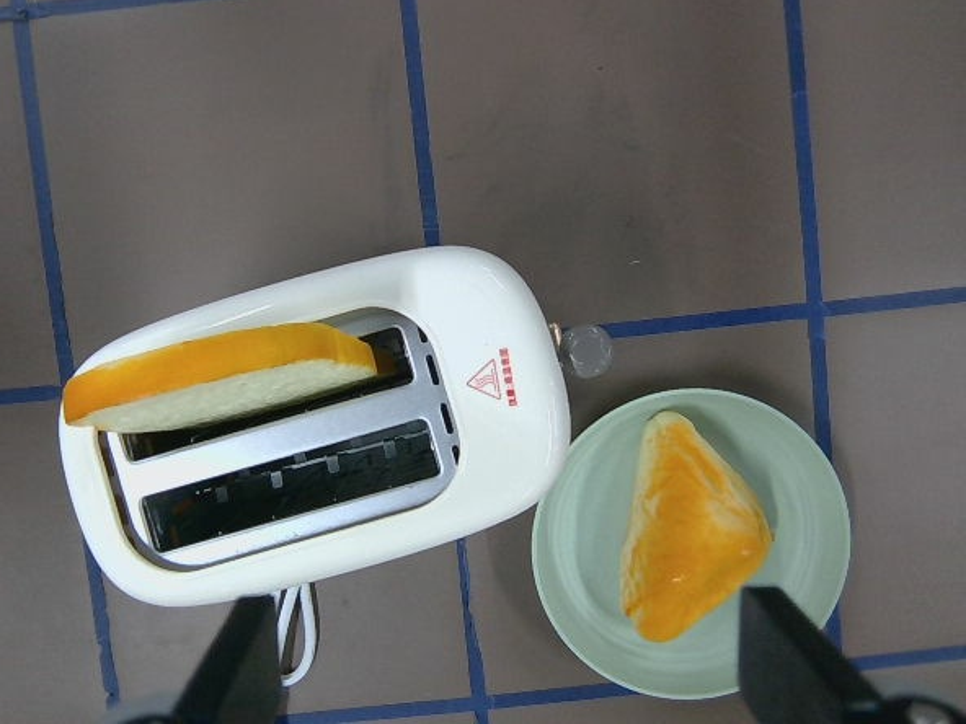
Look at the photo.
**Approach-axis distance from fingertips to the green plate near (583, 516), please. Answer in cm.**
32.6 centimetres

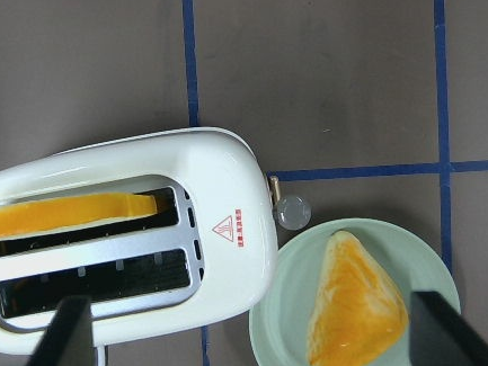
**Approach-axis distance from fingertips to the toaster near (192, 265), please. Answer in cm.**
18.4 centimetres

